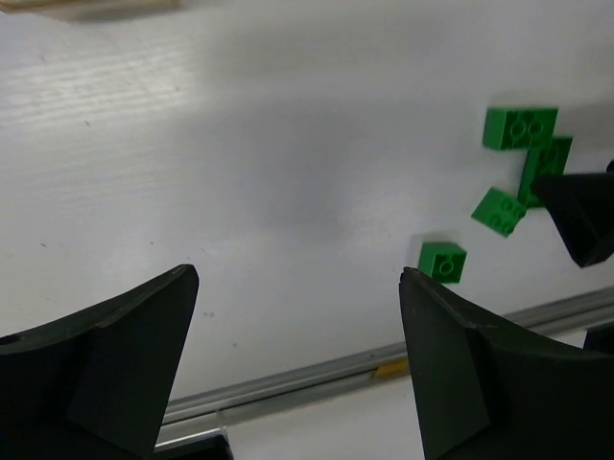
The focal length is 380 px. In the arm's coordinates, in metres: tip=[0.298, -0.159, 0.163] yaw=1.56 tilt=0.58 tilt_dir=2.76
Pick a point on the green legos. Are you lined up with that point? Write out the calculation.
Green legos: pixel (441, 262)
Where the gripper would land: (255, 190)
Offset right in the picture ≈ 0.156 m
Offset up in the picture ≈ -0.067 m
Picture right, in the arm's axes = (cos(yaw), sin(yaw)) = (cos(1.56), sin(1.56)) = (0.011, 1.000)
Picture up, in the arm's axes = (-sin(yaw), cos(yaw)) = (-1.000, 0.011)
Move = offset right × picture right + offset up × picture up = 0.156 × (0.011, 1.000) + (-0.067) × (-1.000, 0.011) = (0.069, 0.155) m
New position = tip + move = (0.298, -0.159) + (0.069, 0.155) = (0.367, -0.004) m
Length of the move = √(0.069² + 0.155²) = 0.170 m
Lined up (within 0.02 m)? 0.170 ≥ 0.02, so no
